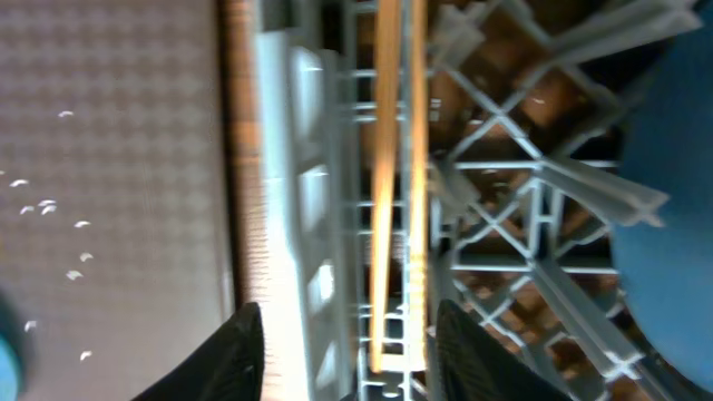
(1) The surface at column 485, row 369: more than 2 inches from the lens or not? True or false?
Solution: true
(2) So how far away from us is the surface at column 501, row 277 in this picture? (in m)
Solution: about 0.199 metres
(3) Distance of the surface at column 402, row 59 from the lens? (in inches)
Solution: about 6.8 inches
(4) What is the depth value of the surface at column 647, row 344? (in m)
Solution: about 0.192 metres
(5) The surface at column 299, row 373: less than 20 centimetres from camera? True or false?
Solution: true
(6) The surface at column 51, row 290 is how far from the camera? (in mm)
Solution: about 260 millimetres
